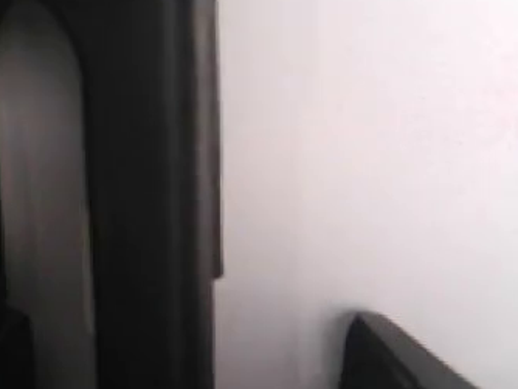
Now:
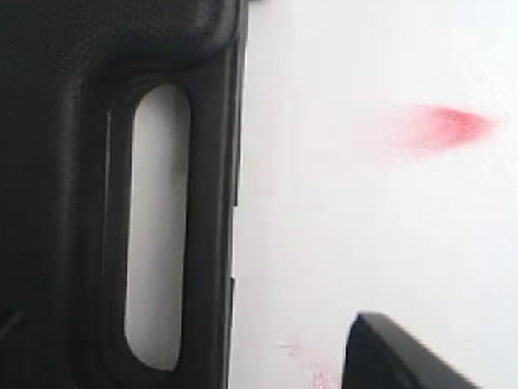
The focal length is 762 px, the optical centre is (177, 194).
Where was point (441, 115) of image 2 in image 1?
out of view
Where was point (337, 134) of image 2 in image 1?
[451, 73]
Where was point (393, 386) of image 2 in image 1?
on the gripper
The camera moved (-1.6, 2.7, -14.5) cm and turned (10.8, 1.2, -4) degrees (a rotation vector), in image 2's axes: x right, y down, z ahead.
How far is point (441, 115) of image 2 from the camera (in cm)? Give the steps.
Same point in image 1: out of view, so can't triangulate
Depth by eye: about 25.2 cm
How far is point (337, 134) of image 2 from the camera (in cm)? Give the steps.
Same point in image 1: (451, 73)
Lens distortion: small
Without the rotation = (451, 73) rotated by (-10.8, -1.2, 4) degrees = (433, 236)
Disparity in y = 236 - 134 = 102 px
Pixels from centre = 236 - 194 = 42 px
Depth = (focal length * move down - pixels from centre * move ahead) / disparity = (762 * 2.7 - 42 * (-14.5)) / 102 = (2057.4 - (-609)) / 102 = 2666.4 / 102 = 26.1 cm
